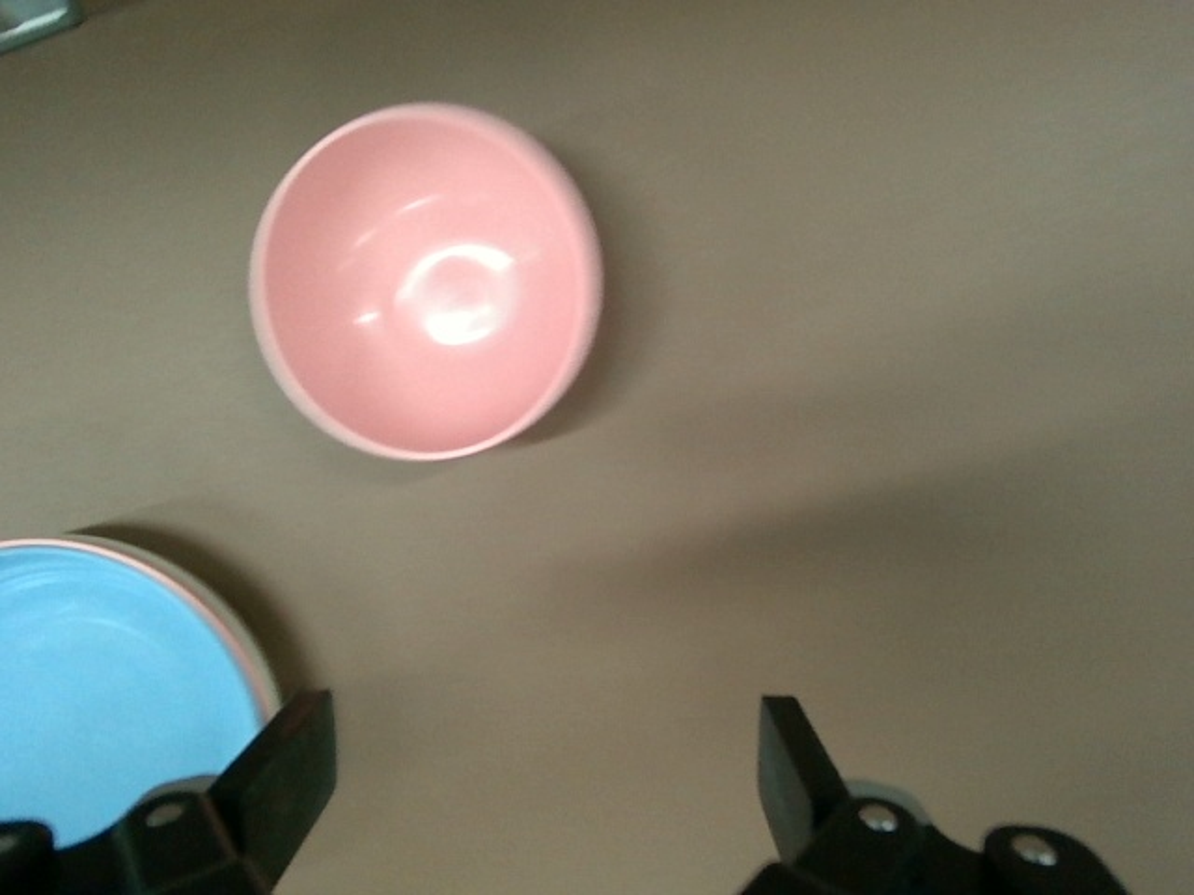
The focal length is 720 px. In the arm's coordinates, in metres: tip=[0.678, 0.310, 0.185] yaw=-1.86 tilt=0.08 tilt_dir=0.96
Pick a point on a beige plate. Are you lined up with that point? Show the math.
Beige plate: at (131, 679)
Where the gripper would land: (605, 542)
Error right in the image ≈ -0.235 m
Error up in the image ≈ -0.067 m
Image right, in the arm's axes = (cos(yaw), sin(yaw)) = (cos(-1.86), sin(-1.86)) = (-0.285, -0.958)
Image up, in the arm's axes = (-sin(yaw), cos(yaw)) = (0.958, -0.285)
Move = error right * image right + error up * image up = -0.235 * (-0.285, -0.958) + (-0.067) * (0.958, -0.285) = (0.003, 0.244) m
Target = tip + move = (0.678, 0.310) + (0.003, 0.244) = (0.681, 0.554) m
Length of the move = sqrt(0.003^2 + 0.244^2) = 0.244 m
Lined up (within 0.02 m)? 0.244 >= 0.02, so no
